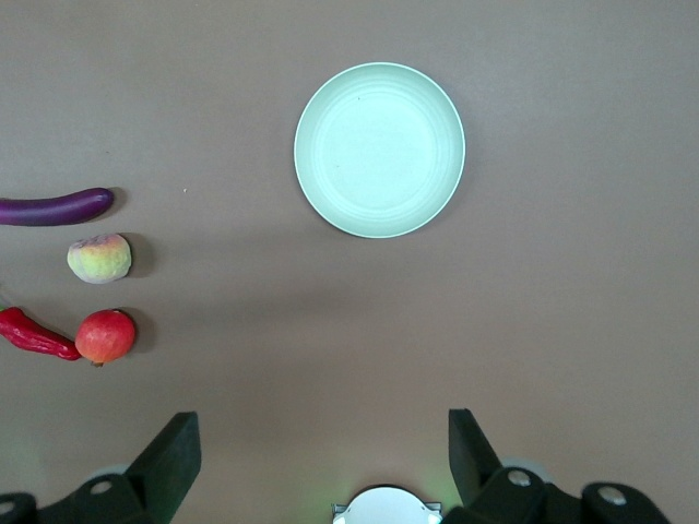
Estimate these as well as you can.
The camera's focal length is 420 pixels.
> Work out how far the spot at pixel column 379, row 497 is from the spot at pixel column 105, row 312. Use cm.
Around 52.6 centimetres, point to point.
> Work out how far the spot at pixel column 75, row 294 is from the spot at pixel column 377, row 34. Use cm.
Around 59.4 centimetres, point to point.
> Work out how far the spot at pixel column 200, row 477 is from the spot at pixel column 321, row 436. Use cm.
Around 23.4 centimetres, point to point.
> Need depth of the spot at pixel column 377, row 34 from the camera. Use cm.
Depth: 53.9 centimetres.
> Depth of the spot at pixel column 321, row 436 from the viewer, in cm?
The depth is 68.9 centimetres.
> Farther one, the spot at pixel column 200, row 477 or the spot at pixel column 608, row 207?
Probably the spot at pixel column 200, row 477.
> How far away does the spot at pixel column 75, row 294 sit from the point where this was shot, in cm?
Its depth is about 66.2 centimetres.
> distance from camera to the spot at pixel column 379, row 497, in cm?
69.2 centimetres from the camera.
